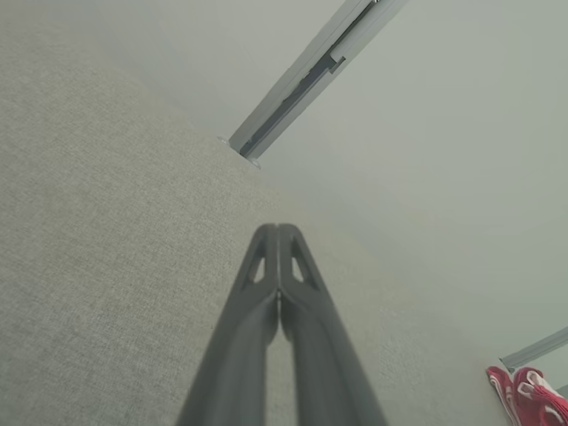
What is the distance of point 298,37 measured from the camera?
23.92 inches

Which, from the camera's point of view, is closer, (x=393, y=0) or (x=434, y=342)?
(x=434, y=342)

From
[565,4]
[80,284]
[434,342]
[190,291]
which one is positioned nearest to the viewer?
[80,284]

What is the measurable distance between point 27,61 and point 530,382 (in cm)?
64.1

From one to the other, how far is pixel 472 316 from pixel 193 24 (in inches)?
38.46

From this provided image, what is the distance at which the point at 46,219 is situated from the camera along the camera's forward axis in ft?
0.625

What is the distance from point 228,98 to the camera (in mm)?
669

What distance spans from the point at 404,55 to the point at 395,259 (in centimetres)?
46.9

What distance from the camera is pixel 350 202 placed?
0.801 meters

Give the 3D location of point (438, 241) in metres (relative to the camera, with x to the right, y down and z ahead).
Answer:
(0.363, 0.066, 0.850)

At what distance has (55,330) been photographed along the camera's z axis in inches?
6.36

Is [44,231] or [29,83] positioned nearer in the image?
[44,231]

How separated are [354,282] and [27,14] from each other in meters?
0.398

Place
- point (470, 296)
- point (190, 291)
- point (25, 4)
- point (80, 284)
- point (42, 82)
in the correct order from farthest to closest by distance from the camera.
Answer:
point (470, 296) → point (25, 4) → point (42, 82) → point (190, 291) → point (80, 284)

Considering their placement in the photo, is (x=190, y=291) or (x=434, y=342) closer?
(x=190, y=291)

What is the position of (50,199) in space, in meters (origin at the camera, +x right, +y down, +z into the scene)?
(-0.129, -0.007, 0.200)

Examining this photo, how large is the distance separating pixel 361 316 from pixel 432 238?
0.565 m

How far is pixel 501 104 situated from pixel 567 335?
76.5cm

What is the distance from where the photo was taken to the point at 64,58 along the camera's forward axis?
0.984 ft

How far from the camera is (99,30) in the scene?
60.5 cm

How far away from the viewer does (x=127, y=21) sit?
1.957ft

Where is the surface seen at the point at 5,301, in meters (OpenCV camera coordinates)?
(-0.120, 0.038, 0.155)

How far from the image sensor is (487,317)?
987 millimetres
